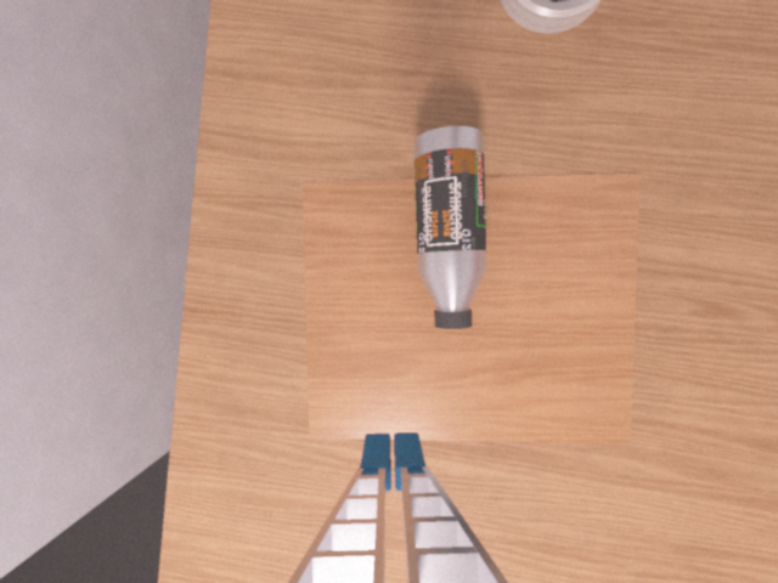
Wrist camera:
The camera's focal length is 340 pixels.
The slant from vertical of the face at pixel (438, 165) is 67°.
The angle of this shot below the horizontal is 85°.
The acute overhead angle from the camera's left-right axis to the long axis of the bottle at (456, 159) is 88°.
